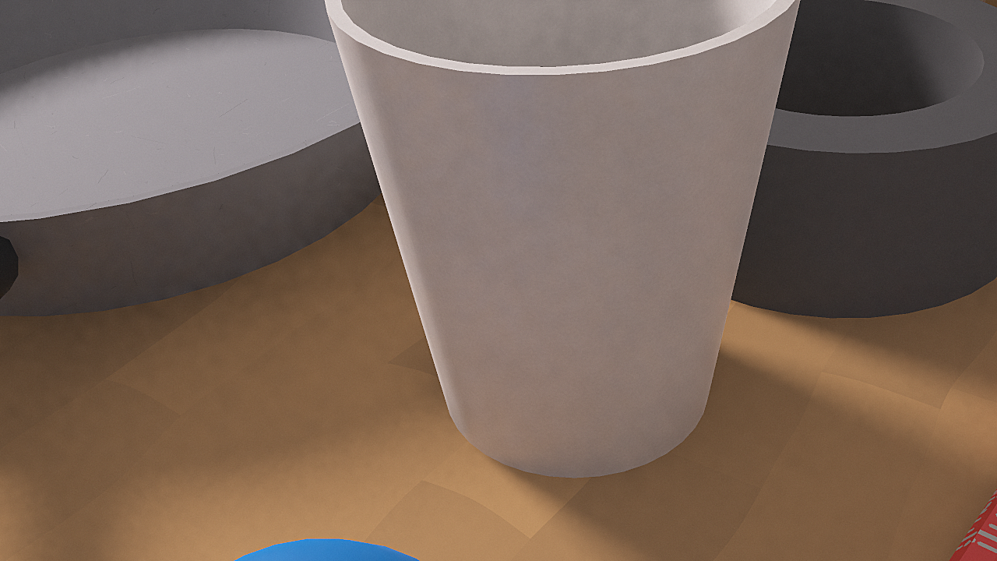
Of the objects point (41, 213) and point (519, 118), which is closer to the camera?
point (519, 118)

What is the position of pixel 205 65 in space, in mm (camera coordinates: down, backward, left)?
(-82, -438, 112)

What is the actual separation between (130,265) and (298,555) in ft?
0.519

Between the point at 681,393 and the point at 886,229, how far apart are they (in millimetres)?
73

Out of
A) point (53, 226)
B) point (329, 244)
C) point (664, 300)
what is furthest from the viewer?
point (329, 244)

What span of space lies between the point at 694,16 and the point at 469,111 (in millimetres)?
83

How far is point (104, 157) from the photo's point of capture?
382 mm

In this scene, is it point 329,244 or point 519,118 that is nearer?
point 519,118

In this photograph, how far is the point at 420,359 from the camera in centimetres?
29.0

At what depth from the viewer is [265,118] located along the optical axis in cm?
39.8

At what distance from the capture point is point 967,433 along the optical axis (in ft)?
0.837

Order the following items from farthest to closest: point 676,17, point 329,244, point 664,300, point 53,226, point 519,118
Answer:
point 329,244, point 53,226, point 676,17, point 664,300, point 519,118

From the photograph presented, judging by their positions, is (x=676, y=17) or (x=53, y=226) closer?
(x=676, y=17)

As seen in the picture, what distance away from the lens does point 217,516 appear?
9.83 inches

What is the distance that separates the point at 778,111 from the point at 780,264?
3.8 cm

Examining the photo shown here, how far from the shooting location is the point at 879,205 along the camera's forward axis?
272 millimetres

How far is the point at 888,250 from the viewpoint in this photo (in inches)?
11.00

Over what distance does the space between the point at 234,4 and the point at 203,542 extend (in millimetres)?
281

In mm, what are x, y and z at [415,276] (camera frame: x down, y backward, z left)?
(-1, -237, 17)

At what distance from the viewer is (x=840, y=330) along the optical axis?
0.288 meters

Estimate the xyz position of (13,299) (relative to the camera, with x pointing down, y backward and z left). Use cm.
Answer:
(0.5, -30.7, 13.0)

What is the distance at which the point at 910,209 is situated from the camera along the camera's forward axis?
0.273 m

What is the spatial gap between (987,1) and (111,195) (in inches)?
13.24
